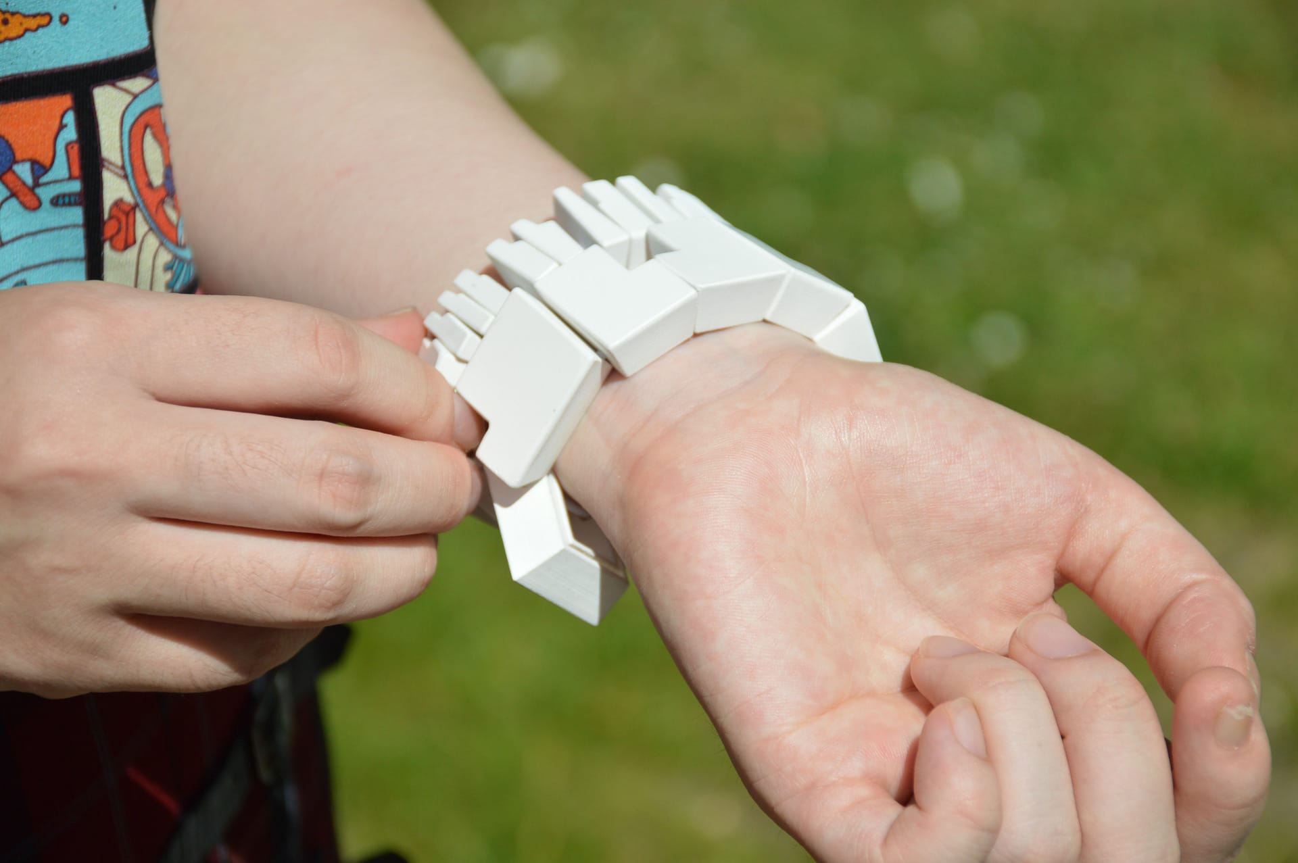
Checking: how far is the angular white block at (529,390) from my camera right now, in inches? 9.2
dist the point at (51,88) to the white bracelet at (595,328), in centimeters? 8.7
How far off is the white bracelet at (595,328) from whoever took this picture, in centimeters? 23.1
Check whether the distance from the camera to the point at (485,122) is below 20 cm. Nope.
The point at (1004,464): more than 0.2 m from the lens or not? Yep.
